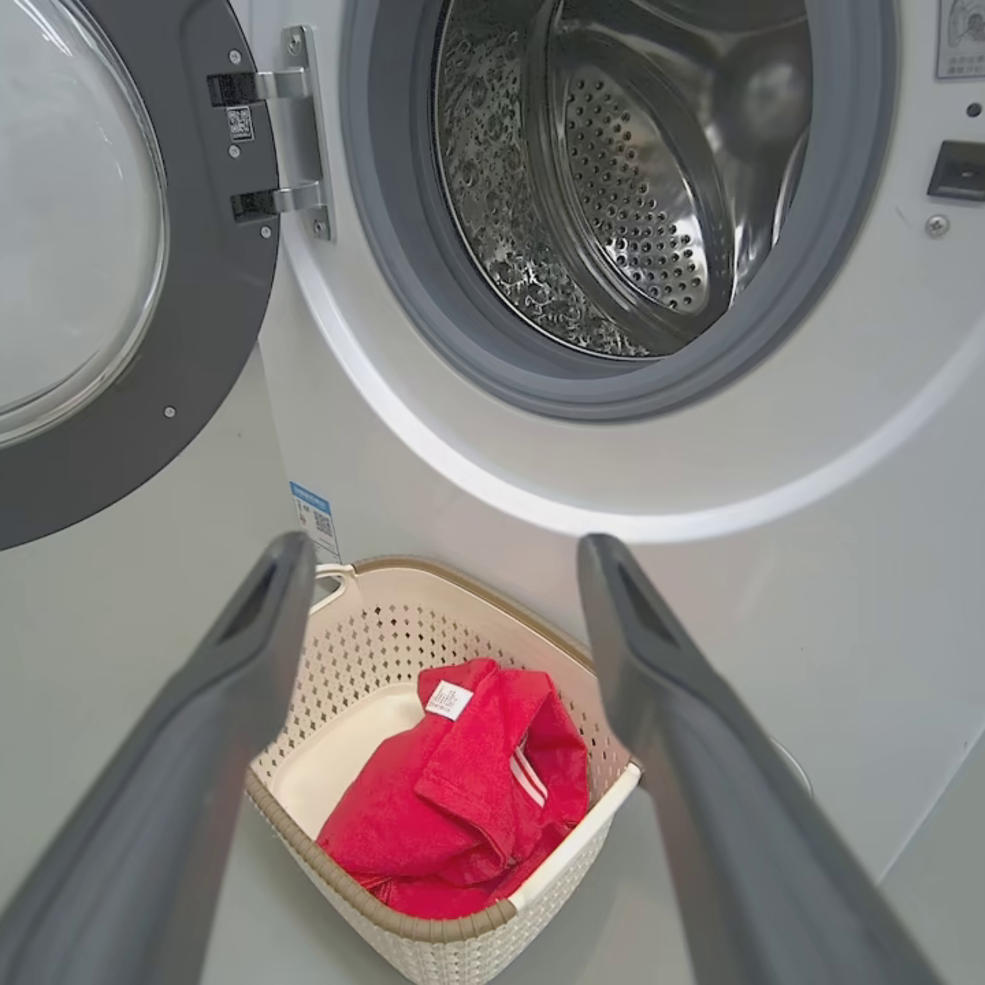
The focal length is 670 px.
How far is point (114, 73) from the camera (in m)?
0.37
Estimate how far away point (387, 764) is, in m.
0.48
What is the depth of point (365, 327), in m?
0.51
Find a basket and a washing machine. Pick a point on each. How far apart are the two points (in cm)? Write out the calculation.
Basket: at (411, 617), depth ≈ 57.5 cm
Washing machine: at (623, 275), depth ≈ 73.8 cm
Offset in the image plane ≈ 42.4 cm
Depth offset = 73.8 - 57.5 = 16.3 cm
Straight-line distance = sqrt(offset in the image plane^2 + depth offset^2) = sqrt(42.4^2 + 16.3^2) = 45.4 cm
